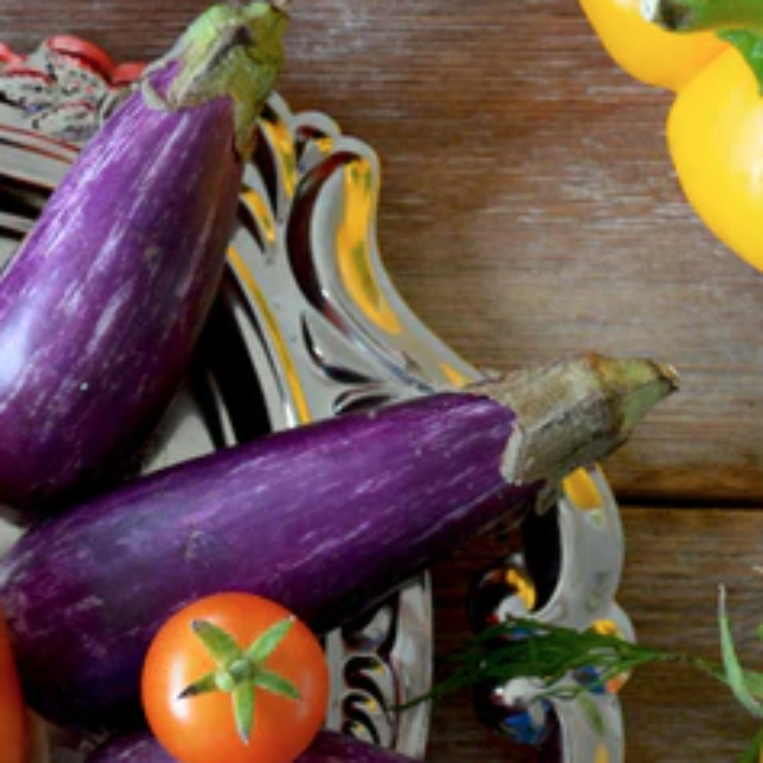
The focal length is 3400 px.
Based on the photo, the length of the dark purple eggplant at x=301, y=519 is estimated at ten centimetres.
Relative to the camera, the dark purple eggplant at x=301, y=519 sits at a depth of forty-six centimetres.
